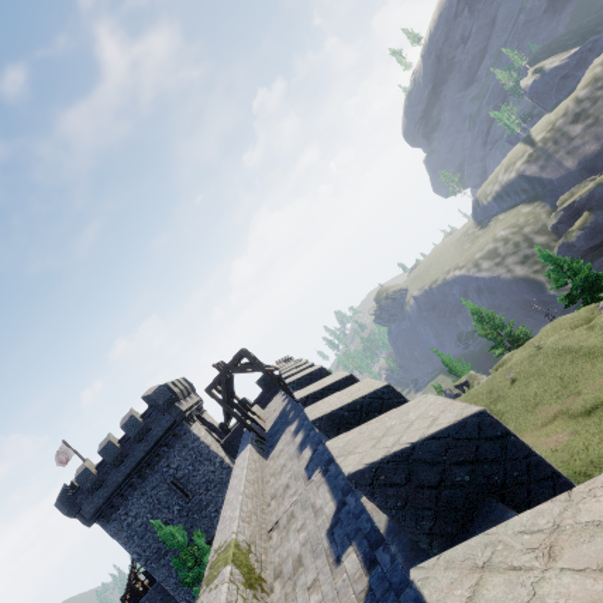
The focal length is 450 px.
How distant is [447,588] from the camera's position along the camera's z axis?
196 cm

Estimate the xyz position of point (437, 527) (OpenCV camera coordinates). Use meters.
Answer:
(1.11, 1.89, 3.86)

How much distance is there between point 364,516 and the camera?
26.5 feet

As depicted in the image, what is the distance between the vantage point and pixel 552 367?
3289 cm

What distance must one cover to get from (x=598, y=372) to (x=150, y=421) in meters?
29.6

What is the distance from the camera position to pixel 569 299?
44.2m

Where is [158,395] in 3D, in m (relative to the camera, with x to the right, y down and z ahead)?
(-10.93, 7.17, 32.99)

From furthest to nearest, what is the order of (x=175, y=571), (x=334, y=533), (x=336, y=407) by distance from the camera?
(x=175, y=571)
(x=334, y=533)
(x=336, y=407)

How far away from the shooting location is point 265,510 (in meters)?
13.6

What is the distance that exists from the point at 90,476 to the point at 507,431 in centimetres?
3476

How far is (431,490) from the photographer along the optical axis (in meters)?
3.89

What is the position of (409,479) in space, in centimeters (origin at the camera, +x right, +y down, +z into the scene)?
(88, 151, 389)

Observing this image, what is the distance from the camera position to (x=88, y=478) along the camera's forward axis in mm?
31624

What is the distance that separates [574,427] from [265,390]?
23248 mm

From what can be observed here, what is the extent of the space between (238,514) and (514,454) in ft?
30.6

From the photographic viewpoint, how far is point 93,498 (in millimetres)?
32002

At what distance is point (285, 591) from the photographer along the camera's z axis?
8443mm

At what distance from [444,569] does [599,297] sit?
47.7 meters

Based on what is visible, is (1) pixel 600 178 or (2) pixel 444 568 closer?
(2) pixel 444 568

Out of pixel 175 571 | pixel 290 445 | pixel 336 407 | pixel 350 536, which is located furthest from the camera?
pixel 175 571

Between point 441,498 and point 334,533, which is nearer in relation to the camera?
point 441,498

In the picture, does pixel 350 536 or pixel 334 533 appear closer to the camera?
pixel 350 536

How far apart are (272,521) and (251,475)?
3609mm
